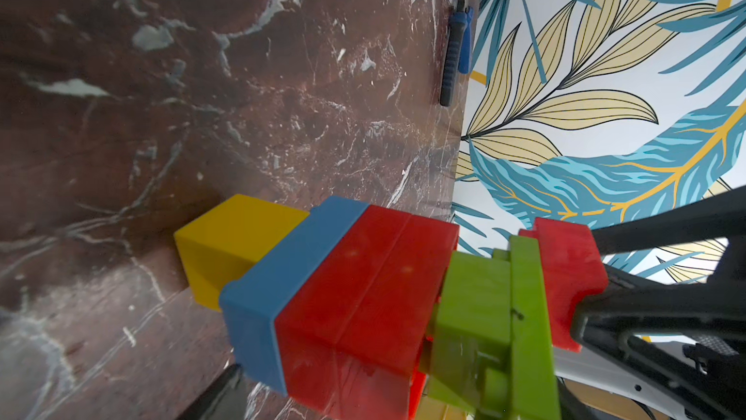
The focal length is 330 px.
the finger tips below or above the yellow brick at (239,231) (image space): below
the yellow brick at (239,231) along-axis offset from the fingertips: 4 cm
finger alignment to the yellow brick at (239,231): left 5 cm and up 2 cm
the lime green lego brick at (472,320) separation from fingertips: 3 cm
